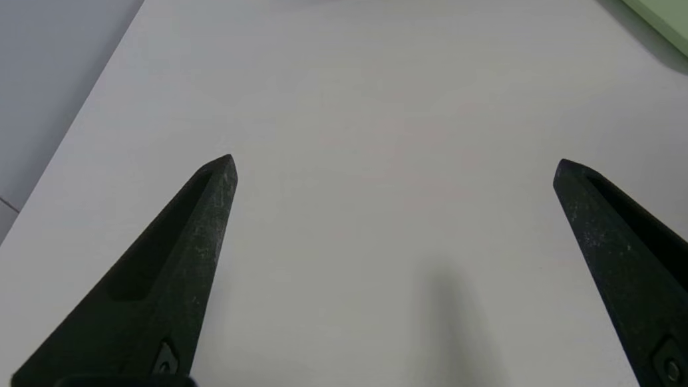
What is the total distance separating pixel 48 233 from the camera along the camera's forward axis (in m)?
0.269

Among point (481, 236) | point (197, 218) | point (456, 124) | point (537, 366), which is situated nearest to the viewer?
point (197, 218)

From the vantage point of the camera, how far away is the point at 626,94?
23.6cm

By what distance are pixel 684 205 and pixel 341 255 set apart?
0.157 metres

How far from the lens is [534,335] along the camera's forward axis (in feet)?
0.540

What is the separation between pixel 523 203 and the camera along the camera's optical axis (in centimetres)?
20.5

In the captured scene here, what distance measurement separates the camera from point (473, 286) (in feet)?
0.603

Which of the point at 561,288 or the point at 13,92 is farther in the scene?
the point at 13,92

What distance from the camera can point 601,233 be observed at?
0.316 feet

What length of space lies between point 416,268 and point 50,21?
372 millimetres

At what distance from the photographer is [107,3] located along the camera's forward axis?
1.469 feet

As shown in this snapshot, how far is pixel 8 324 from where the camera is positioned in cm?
22.9

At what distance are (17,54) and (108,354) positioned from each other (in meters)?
0.357

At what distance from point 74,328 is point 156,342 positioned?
1.2 centimetres

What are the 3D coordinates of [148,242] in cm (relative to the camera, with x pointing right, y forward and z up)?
(-3.9, 8.8, -1.0)

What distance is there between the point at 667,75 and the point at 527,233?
0.468 feet

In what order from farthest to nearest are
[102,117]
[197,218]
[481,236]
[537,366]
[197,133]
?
[102,117] → [197,133] → [481,236] → [537,366] → [197,218]

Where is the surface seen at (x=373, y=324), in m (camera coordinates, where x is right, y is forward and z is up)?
(0.013, 0.183, -0.055)

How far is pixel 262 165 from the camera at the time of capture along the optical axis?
267 mm

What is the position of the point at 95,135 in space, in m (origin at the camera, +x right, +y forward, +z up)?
(-0.189, 0.332, 0.045)

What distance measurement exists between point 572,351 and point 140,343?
15.2 centimetres

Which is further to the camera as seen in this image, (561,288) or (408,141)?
(408,141)
